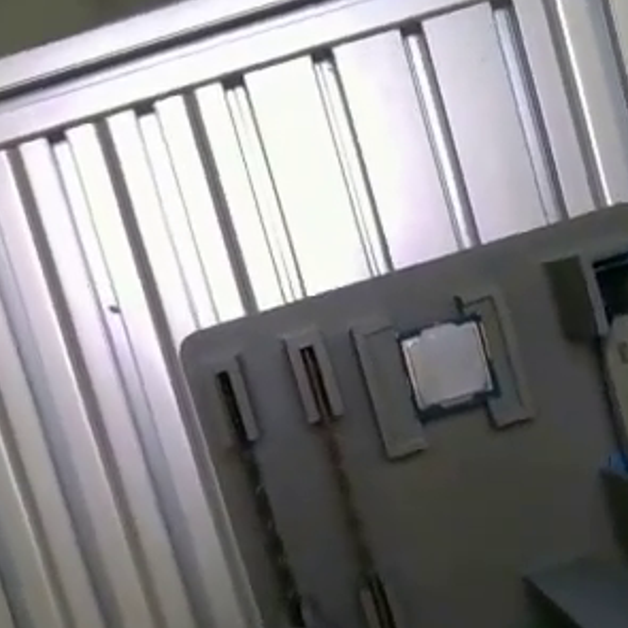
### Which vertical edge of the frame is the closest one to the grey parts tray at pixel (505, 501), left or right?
right

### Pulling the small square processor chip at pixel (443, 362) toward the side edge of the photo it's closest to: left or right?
right

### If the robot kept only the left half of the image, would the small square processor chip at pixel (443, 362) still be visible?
no

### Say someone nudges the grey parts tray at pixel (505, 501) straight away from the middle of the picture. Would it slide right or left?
right

